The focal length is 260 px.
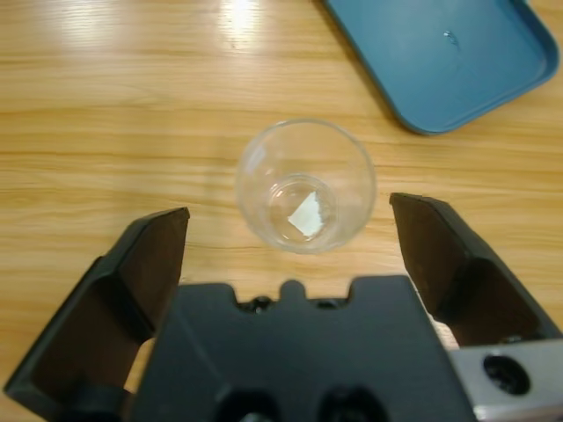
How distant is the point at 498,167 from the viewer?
8.61 inches

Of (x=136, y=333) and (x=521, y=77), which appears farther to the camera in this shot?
(x=521, y=77)

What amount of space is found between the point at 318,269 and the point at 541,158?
0.214m

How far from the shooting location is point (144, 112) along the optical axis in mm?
229

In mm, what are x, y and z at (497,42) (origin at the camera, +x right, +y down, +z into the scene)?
(192, -170, 232)

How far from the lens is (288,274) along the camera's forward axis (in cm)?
21.0

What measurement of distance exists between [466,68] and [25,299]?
42.7 cm

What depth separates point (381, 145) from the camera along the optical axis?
0.222 m

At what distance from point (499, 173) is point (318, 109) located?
6.36 inches

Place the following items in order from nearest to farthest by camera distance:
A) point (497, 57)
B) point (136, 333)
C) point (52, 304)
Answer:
point (136, 333), point (52, 304), point (497, 57)

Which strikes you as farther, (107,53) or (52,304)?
(107,53)

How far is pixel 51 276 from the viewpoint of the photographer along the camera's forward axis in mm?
212

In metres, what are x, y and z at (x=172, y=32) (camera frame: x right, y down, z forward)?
(-0.105, -0.180, 0.238)

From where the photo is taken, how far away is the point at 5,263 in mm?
213

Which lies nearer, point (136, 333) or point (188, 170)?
point (136, 333)

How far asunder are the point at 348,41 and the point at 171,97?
0.166 meters

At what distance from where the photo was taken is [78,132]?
22.7 cm

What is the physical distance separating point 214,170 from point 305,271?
0.114 meters

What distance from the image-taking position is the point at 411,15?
236mm

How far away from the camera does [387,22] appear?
236 millimetres

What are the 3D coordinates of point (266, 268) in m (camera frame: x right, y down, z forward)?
(-0.017, 0.033, 0.211)

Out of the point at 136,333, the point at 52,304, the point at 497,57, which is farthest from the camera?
the point at 497,57

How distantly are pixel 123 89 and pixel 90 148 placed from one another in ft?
0.198
